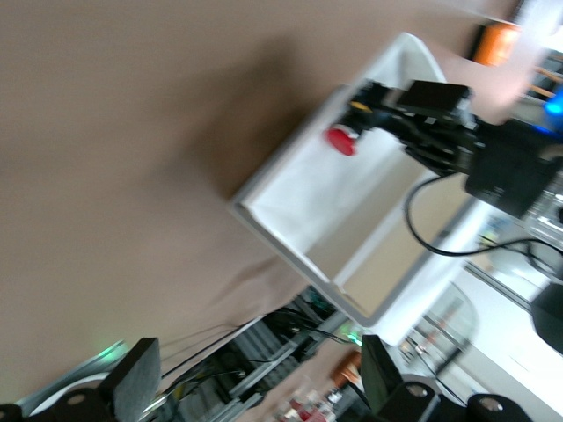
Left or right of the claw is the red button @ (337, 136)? right
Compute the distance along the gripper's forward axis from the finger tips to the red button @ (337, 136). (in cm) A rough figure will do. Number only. 22
